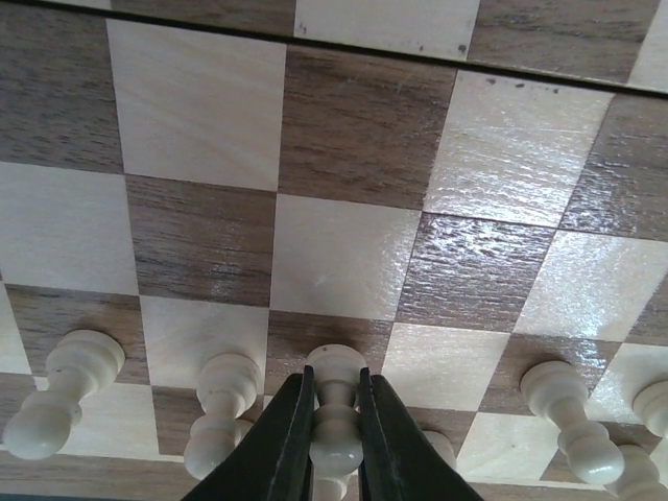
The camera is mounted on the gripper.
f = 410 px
- so is the pale beige pawn seen at x=639, y=484 left of the tool tip or what
- No.
- How far forward must the end effector still travel before its fingertips come level with the pale beige pawn seen at x=639, y=484?
- 6 millimeters.
